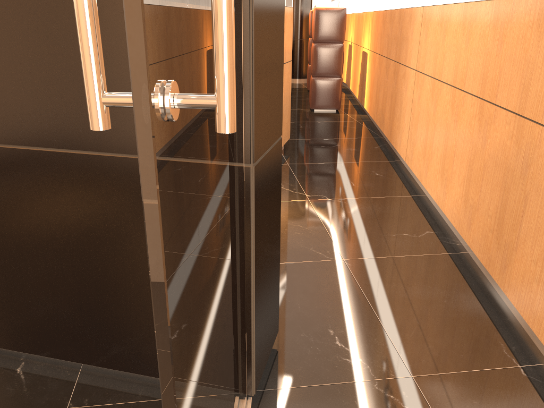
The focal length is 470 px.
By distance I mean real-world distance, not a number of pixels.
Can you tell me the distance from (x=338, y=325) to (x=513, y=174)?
3.61ft

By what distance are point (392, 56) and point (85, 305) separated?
14.5 ft

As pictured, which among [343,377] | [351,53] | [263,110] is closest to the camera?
[263,110]

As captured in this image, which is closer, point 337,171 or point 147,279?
point 147,279

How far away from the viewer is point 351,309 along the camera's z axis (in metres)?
2.34

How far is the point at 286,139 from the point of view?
503 centimetres

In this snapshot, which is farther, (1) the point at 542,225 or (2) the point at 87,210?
(1) the point at 542,225

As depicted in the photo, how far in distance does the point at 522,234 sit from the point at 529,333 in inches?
18.0

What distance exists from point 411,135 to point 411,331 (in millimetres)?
2434

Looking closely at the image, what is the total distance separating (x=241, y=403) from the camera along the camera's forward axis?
1543 millimetres

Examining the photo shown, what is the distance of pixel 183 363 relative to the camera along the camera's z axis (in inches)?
25.8

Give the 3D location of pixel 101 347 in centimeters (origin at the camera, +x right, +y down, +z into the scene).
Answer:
(-66, 55, 182)

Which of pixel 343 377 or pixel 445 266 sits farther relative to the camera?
pixel 445 266

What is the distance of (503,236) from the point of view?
2323mm

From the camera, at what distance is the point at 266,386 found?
72.6 inches

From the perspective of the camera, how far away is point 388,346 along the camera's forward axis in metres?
2.08

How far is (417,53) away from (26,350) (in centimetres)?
365

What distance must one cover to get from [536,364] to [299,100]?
6819 mm

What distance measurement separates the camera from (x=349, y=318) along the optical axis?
2.27 metres

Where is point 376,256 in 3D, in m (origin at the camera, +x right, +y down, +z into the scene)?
(0.64, 0.32, 2.87)

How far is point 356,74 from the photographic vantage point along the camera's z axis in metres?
8.10

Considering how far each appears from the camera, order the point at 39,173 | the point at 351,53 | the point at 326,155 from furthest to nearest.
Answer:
the point at 351,53 > the point at 326,155 > the point at 39,173

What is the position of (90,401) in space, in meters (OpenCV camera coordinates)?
(-0.68, 0.74, 1.76)
